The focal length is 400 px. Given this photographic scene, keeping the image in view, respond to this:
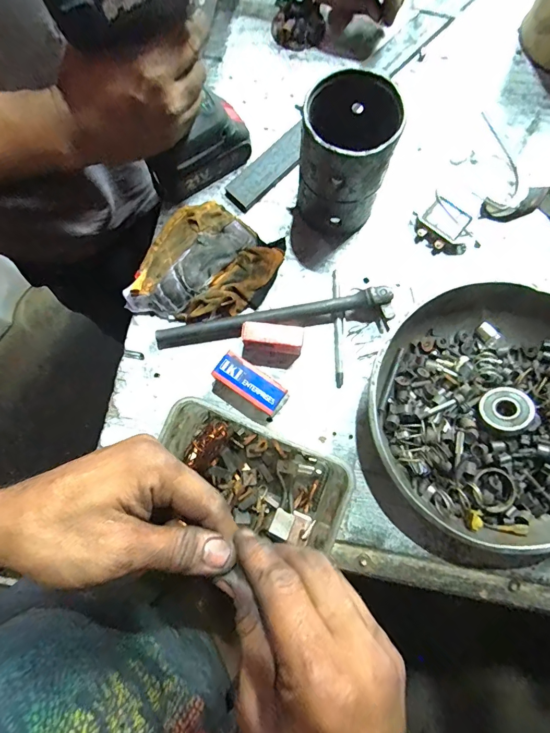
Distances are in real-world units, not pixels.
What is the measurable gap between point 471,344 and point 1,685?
46.1 centimetres

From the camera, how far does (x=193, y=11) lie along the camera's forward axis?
0.307 meters

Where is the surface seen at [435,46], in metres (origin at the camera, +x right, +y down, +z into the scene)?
(0.208, -0.414, 0.513)

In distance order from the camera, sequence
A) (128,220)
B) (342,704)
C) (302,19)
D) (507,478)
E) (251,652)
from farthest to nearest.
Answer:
1. (128,220)
2. (302,19)
3. (507,478)
4. (251,652)
5. (342,704)

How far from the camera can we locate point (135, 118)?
0.344 metres

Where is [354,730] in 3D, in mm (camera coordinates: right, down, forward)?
(30, 141, 153)

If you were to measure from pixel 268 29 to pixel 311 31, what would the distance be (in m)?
0.062

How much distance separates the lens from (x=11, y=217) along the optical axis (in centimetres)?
48.0

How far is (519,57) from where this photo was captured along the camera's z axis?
50.9 centimetres

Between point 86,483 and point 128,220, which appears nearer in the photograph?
point 86,483

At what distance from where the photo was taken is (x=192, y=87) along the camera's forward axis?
1.167 feet

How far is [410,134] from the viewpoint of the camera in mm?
487

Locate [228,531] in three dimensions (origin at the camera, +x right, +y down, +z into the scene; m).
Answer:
(-0.027, 0.095, 0.229)

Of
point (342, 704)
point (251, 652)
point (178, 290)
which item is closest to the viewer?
point (342, 704)

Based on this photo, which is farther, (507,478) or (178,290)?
(178,290)

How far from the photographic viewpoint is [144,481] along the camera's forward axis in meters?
0.211

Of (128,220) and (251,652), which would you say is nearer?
(251,652)

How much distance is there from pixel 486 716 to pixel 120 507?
151.8cm

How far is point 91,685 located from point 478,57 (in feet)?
2.488

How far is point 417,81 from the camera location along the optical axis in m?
0.504

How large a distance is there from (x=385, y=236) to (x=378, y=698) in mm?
428

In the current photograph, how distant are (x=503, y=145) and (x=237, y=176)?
0.327 meters

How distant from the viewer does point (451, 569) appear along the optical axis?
1.307 feet
